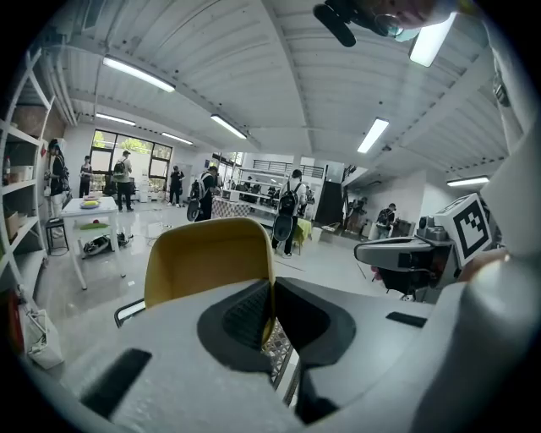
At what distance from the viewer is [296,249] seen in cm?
287.6

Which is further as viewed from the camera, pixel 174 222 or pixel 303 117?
pixel 174 222

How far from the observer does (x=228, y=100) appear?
2004mm

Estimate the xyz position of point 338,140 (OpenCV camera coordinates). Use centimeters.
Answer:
(177.7, -194.7, 282.6)

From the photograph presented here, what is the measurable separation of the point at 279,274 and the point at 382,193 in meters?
5.148

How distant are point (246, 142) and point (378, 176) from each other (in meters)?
5.228

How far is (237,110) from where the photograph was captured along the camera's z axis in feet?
7.741

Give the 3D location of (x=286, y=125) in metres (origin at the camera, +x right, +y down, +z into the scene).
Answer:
(0.385, -2.207, 2.749)

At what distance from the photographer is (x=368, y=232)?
14.460 feet

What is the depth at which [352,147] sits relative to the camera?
113.86 inches

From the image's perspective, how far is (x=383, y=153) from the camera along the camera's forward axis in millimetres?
2421

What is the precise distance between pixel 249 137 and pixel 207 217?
9.366 feet

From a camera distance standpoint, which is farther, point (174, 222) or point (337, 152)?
point (337, 152)

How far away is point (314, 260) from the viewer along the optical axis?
98.79 inches

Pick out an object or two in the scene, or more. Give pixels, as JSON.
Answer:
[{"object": "container", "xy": [208, 258]}]

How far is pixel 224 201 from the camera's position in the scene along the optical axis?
2.887m

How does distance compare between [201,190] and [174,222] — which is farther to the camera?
[174,222]

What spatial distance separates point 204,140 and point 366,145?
4901 millimetres
